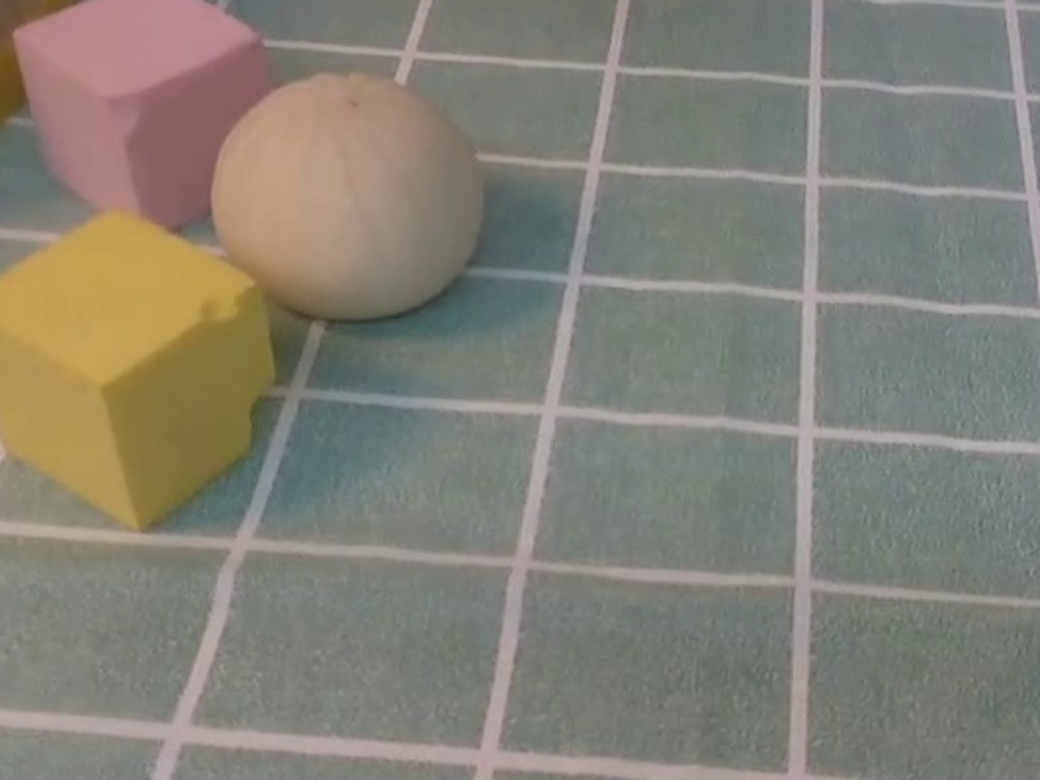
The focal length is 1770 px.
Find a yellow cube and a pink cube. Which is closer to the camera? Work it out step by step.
Yellow cube: at (116, 331), depth ~ 29.5 cm
Pink cube: at (141, 61), depth ~ 35.4 cm
Compare the depths: 29.5 < 35.4
Answer: yellow cube
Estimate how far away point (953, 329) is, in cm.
35.6
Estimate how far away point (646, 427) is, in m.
0.33
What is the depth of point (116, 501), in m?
0.31
